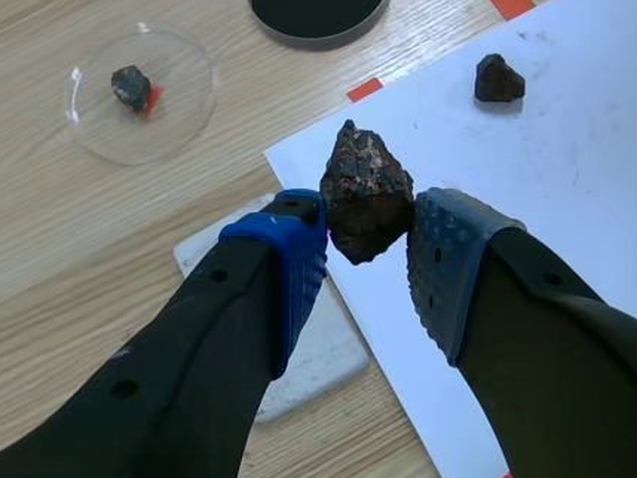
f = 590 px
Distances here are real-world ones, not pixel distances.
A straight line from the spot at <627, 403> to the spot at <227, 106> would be 293 mm long.
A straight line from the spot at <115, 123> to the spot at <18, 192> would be 68 mm long.
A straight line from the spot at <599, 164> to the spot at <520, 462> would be 239 mm long.
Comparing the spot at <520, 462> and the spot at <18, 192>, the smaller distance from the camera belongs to the spot at <520, 462>.
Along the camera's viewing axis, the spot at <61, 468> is 64 mm out.
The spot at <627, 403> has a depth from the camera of 76 mm.
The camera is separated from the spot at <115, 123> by 341 mm.
